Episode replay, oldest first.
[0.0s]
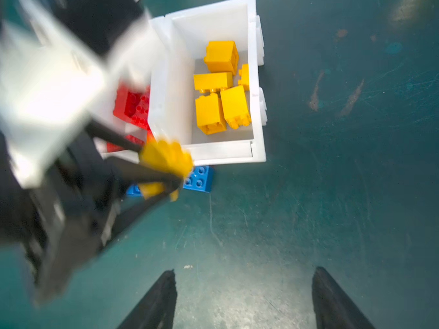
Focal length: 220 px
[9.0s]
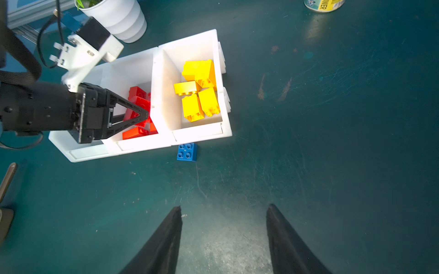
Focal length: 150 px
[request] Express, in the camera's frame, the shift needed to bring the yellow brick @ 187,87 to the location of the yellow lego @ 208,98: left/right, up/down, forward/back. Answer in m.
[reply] Right 0.046 metres, down 0.023 metres and back 0.017 metres.
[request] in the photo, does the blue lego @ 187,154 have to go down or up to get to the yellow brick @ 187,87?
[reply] Up.
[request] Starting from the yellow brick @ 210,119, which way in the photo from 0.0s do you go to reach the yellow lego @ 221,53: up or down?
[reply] Up.
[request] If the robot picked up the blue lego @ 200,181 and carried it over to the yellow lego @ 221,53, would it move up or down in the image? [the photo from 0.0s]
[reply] Up.
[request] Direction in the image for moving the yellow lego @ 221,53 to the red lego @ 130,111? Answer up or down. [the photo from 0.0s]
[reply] Down.
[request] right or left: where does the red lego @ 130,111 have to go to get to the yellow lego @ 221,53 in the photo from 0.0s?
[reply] Right.
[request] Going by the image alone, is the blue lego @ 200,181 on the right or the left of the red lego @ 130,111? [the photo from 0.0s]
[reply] Right.
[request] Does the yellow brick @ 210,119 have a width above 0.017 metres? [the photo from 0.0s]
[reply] Yep.
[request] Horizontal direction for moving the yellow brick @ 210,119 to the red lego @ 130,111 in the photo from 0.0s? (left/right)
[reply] Left.
